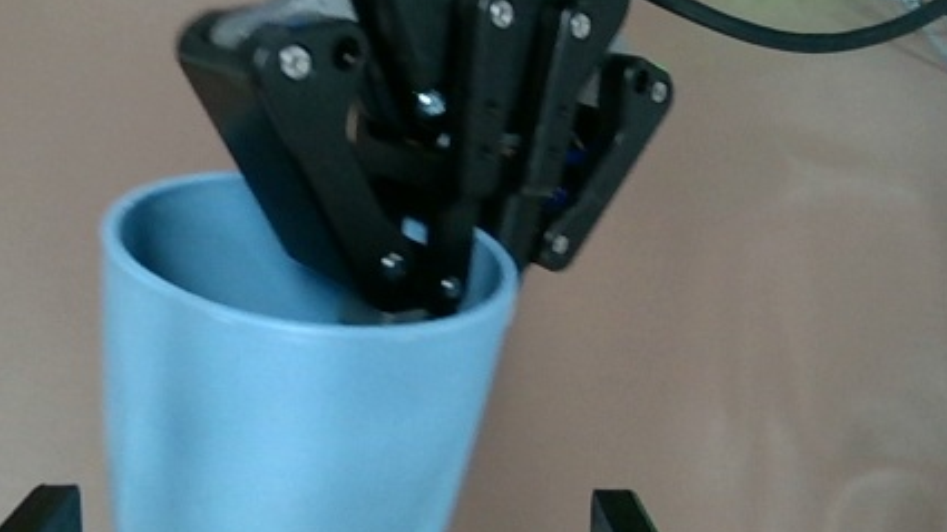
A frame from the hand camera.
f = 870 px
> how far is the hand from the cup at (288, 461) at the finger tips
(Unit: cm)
1.8
